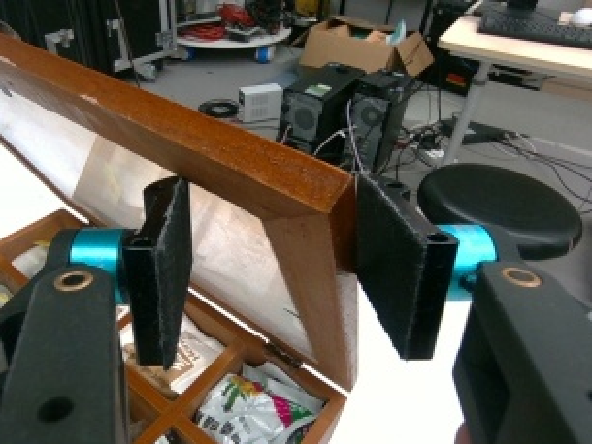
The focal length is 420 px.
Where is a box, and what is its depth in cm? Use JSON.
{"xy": [346, 41], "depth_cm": 224.9}
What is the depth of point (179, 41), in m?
2.573
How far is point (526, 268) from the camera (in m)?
0.075
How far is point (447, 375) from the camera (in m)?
0.297
